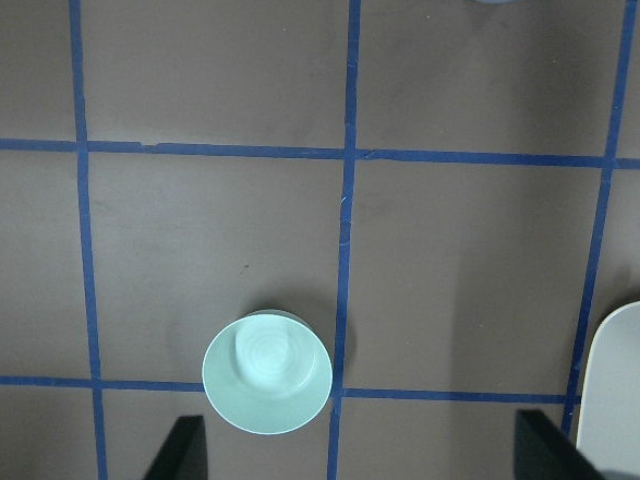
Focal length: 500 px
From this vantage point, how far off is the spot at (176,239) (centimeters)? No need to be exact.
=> 48cm
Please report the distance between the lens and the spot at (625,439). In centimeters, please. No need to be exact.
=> 51cm
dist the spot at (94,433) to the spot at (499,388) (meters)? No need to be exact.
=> 0.42m
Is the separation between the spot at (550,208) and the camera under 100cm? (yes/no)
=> yes
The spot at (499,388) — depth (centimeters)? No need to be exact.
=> 51cm
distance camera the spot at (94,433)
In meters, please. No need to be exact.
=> 0.53m
